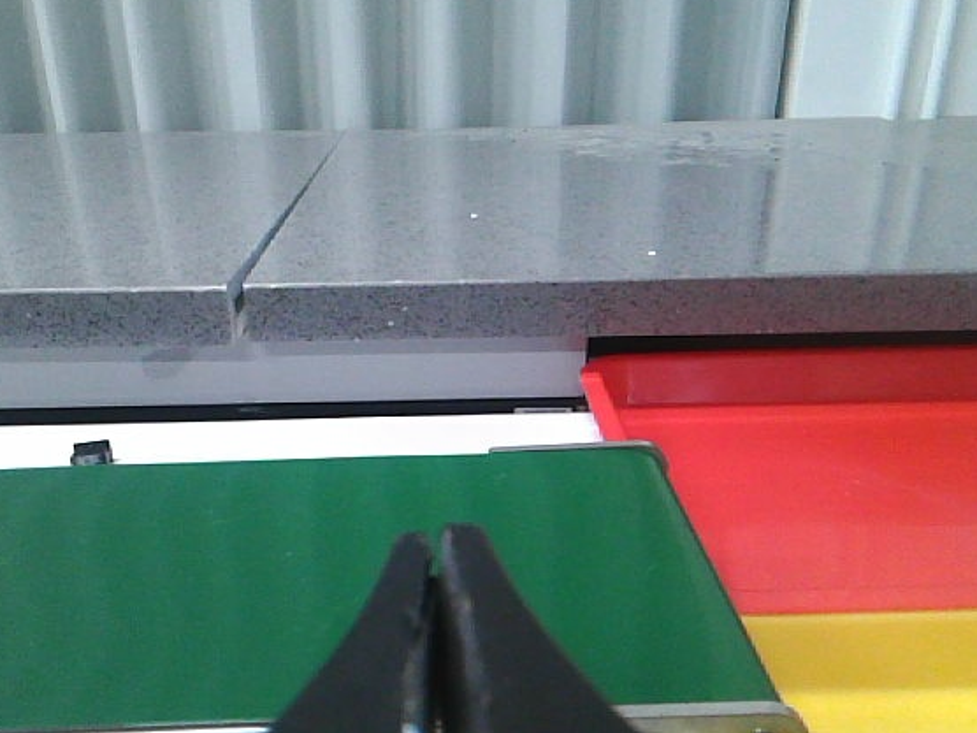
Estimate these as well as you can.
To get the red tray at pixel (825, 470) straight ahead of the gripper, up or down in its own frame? To aim directly at the red tray at pixel (825, 470), the end effector must shift, in its own frame, down.
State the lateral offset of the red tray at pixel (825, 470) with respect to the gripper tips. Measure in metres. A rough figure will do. Roughly 0.22m to the right for the red tray at pixel (825, 470).
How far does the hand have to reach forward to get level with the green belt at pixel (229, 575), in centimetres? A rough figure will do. That'd be 17cm.
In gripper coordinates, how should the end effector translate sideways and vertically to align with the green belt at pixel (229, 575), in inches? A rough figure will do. The sideways and vertical offset from the gripper's axis to the green belt at pixel (229, 575) is 3in to the left and 4in down.
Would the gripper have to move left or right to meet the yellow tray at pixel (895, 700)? Right, that's it.
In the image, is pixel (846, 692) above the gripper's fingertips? No.
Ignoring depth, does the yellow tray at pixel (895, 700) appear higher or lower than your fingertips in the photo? The yellow tray at pixel (895, 700) is lower in the photo.
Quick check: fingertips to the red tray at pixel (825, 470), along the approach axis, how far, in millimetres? 343mm more.
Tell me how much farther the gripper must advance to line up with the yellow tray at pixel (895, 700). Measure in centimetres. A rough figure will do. 17cm or so.
